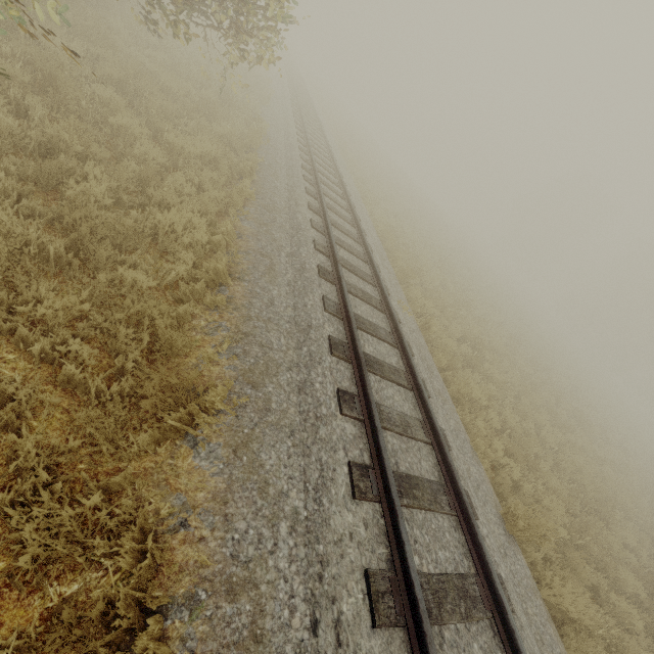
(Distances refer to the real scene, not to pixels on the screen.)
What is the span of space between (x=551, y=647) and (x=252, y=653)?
4581 mm

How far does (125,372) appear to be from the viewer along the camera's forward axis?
11.5 ft

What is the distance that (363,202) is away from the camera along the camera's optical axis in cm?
1537

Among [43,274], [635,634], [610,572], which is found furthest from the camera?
[610,572]

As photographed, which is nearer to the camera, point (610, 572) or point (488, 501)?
point (488, 501)

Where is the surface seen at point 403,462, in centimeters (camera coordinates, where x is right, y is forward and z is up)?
(109, 469, -194)

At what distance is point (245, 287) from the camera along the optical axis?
5301mm

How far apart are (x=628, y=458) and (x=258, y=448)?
22915 millimetres

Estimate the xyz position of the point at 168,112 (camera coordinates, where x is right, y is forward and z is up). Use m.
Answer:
(-3.82, 7.86, 5.15)

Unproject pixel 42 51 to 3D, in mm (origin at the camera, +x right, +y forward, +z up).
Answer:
(-5324, 6117, 5152)

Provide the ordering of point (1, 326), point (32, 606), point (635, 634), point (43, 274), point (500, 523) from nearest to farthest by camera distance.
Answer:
point (32, 606)
point (1, 326)
point (43, 274)
point (500, 523)
point (635, 634)

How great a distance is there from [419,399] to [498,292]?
23.6 metres

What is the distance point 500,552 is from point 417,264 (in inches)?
439

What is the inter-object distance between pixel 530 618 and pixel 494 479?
10.4ft

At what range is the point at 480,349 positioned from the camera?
12141mm

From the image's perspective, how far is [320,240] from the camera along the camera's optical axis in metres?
8.15

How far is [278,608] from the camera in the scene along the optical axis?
270 cm

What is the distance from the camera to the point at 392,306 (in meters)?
8.48

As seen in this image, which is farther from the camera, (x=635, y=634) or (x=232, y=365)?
(x=635, y=634)

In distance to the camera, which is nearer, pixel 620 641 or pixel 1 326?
pixel 1 326

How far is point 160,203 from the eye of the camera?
589cm
